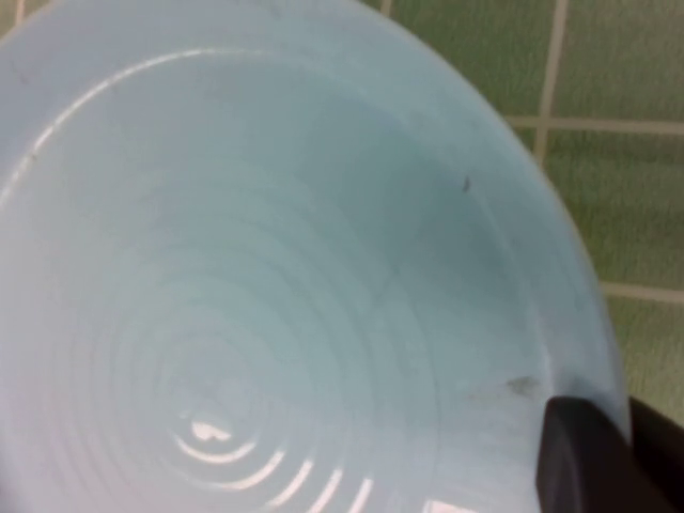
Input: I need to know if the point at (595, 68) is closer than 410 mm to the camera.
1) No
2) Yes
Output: 2
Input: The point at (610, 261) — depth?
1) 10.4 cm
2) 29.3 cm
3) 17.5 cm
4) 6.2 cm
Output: 3
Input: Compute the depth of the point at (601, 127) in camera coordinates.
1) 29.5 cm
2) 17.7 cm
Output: 2
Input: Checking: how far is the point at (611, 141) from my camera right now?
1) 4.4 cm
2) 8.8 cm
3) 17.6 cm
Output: 3
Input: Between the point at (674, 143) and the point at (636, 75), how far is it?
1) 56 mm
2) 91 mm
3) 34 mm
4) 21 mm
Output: 4
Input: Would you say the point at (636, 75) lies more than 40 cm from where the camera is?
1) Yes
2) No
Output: 2
